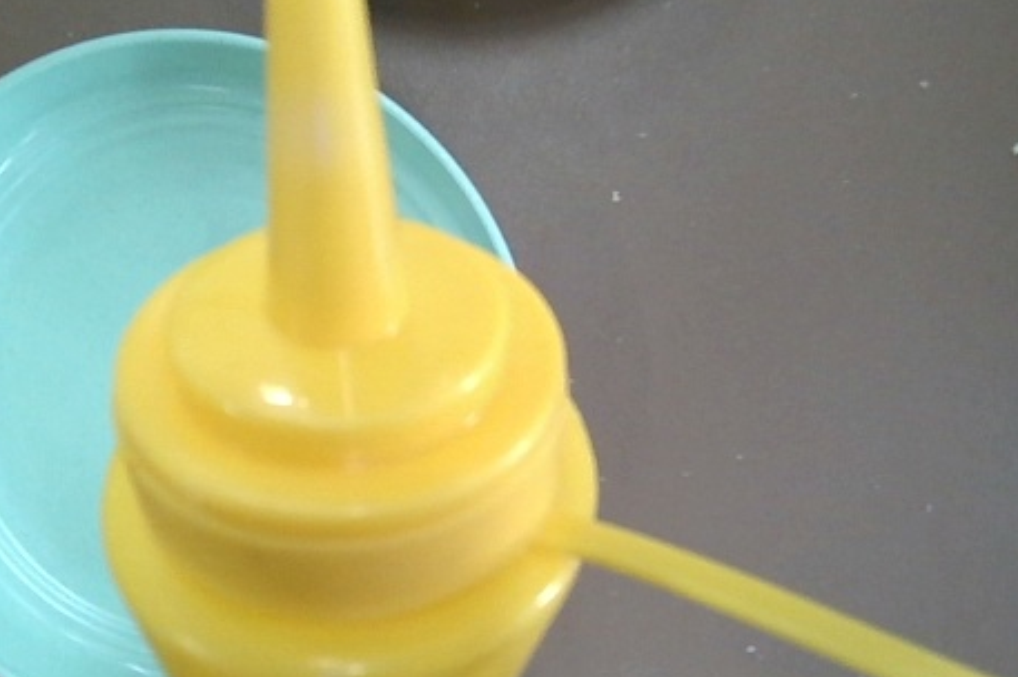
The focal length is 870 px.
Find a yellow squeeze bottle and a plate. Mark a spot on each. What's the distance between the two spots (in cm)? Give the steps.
Yellow squeeze bottle: pixel (353, 439), depth ~ 7.7 cm
Plate: pixel (110, 161), depth ~ 25.4 cm
Gap across the image ~ 11.9 cm
Depth gap = 25.4 - 7.7 = 17.7 cm
Straight-line distance = sqrt(gap across the image**2 + depth gap**2) = sqrt(11.9**2 + 17.7**2) = 21.3 cm
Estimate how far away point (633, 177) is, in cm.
26.4
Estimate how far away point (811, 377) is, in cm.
26.8
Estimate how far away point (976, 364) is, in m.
0.268
